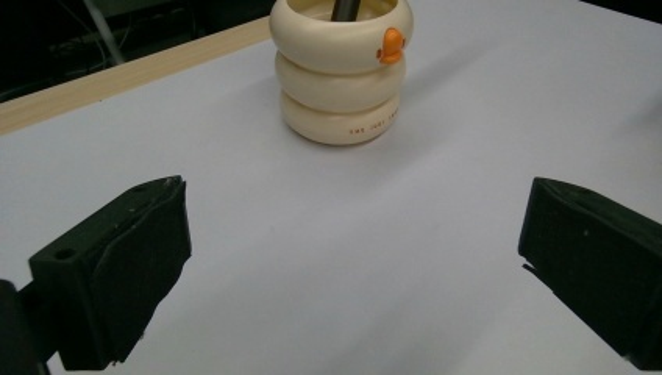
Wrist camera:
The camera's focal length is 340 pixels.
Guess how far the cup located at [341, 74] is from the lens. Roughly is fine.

9 inches.

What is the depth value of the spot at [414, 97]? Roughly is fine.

13 inches.

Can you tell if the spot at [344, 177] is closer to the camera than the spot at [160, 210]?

No.

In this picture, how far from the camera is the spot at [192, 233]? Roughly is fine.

9 inches.

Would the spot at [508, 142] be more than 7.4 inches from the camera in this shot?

Yes.

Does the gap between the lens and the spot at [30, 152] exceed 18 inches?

No.

